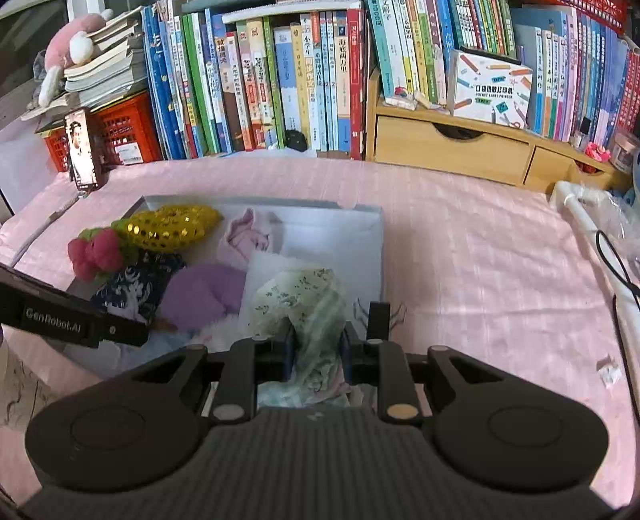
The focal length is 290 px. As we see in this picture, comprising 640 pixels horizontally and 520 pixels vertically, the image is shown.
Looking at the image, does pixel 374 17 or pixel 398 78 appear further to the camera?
pixel 398 78

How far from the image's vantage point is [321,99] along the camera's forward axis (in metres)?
0.418

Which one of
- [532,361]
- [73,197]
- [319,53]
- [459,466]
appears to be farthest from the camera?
[73,197]

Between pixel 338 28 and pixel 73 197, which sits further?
pixel 73 197

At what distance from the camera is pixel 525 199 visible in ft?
1.176

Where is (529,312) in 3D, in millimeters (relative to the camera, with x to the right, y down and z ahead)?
(205, 55, 230)

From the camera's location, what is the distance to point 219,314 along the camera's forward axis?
207 millimetres

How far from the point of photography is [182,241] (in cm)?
24.2

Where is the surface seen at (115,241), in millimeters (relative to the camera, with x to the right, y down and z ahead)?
(-188, -12, 234)

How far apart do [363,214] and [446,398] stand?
0.250 meters

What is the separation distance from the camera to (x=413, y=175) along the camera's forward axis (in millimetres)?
398

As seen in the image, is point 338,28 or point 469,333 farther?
point 338,28

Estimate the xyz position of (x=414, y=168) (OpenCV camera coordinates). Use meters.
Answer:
(0.145, -0.127, 0.410)

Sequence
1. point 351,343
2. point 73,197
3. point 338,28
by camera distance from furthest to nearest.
point 73,197 > point 338,28 > point 351,343

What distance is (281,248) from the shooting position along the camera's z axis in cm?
29.8

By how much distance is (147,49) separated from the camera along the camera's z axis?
0.342m

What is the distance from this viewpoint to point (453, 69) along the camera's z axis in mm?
326

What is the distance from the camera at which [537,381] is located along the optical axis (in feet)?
0.597

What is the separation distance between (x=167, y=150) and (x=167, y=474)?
1.842ft

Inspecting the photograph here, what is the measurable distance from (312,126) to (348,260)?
278 millimetres

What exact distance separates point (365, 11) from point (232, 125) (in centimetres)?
28.9

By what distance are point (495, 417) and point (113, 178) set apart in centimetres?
62.2

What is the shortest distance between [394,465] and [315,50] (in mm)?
462
